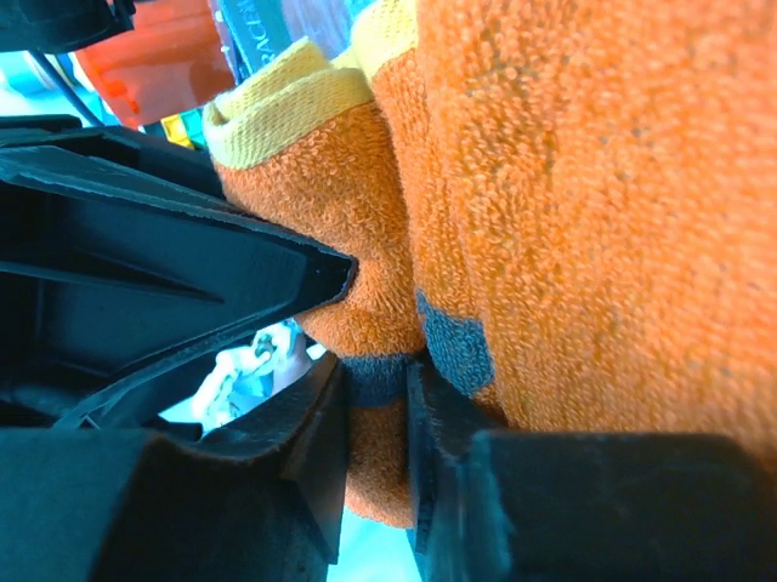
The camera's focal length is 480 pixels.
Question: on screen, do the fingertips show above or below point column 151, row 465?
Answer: above

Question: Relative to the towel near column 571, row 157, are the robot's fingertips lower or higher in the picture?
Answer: lower

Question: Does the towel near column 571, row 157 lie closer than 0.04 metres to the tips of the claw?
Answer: no

